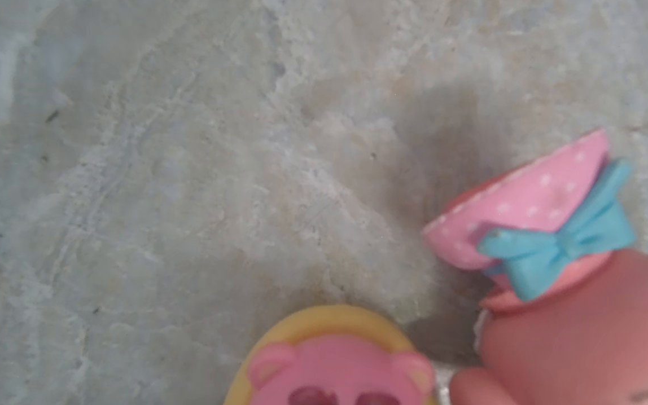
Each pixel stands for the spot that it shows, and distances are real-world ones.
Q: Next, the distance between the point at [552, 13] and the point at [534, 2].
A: Around 0.005 metres, point to point.
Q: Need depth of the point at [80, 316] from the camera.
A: About 0.095 metres from the camera.
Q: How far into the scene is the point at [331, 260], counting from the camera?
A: Depth: 0.096 metres.
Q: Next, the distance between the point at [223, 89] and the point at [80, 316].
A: Somewhere around 0.065 metres.
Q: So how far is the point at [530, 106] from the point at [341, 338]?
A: Just about 0.072 metres.
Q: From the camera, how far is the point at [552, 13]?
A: It's 0.097 metres away.
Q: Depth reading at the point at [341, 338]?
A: It's 0.076 metres away.
